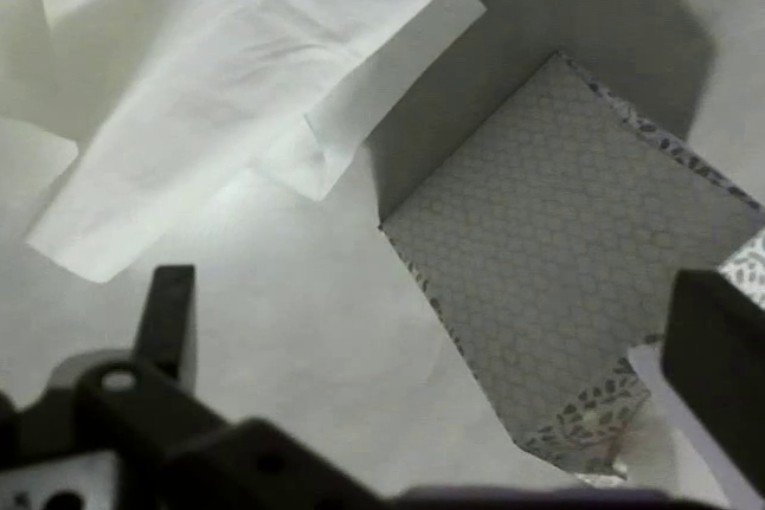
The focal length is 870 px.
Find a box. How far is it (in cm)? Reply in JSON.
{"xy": [561, 244], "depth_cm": 32.6}
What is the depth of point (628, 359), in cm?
28.6
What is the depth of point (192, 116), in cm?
26.1
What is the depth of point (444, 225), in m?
0.376
